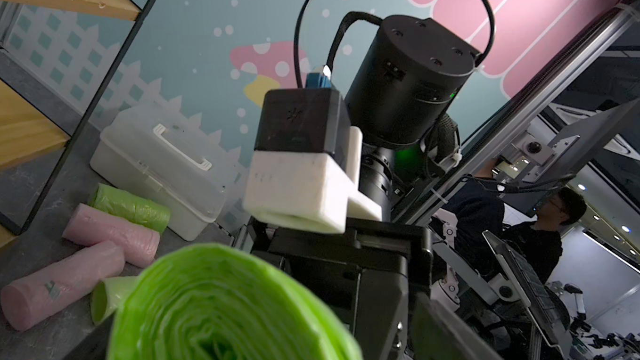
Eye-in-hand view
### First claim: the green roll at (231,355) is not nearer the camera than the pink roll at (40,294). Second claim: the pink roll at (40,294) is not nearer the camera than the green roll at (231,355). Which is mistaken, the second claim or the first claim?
the first claim

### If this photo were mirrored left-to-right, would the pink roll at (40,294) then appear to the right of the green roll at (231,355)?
yes

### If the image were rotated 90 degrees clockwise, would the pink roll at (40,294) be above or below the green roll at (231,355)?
above

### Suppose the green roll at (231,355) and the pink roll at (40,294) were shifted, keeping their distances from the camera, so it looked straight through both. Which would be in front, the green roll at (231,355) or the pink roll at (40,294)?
the green roll

